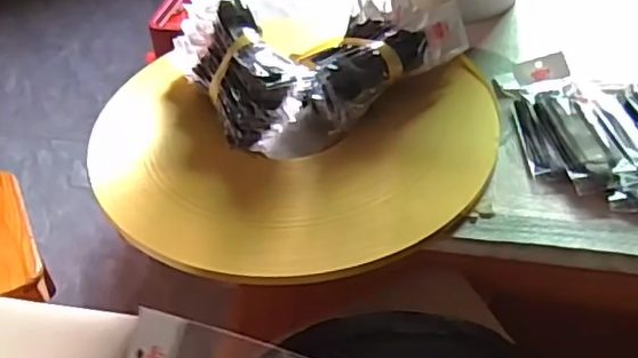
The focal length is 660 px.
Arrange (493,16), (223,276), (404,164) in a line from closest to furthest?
1. (223,276)
2. (404,164)
3. (493,16)

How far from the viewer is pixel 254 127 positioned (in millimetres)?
587

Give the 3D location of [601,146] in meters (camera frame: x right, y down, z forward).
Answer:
(0.234, -0.028, 0.556)

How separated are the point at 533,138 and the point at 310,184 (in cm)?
20.6

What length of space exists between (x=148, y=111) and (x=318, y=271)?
0.265 metres

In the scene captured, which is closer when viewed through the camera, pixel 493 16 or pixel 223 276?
pixel 223 276

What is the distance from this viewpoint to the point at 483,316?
0.542 m

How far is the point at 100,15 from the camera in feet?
6.837

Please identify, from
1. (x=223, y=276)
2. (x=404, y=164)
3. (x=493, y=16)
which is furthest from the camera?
(x=493, y=16)

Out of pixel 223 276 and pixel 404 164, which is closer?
pixel 223 276

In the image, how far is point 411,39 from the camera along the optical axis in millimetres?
625

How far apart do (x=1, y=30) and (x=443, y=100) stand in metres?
1.831

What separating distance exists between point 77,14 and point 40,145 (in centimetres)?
71.7

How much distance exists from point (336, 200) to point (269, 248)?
0.071 meters

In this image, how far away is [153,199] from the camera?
22.33 inches

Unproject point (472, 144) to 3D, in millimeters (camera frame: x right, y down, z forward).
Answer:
(137, -32, 598)

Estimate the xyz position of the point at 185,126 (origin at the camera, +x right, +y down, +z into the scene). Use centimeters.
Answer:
(-13.1, -5.2, 63.6)

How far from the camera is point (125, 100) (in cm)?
67.4

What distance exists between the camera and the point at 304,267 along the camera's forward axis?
1.673 ft

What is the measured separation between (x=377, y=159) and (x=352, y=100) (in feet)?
0.190

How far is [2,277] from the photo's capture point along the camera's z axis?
35.58 inches

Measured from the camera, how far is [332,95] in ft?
1.906
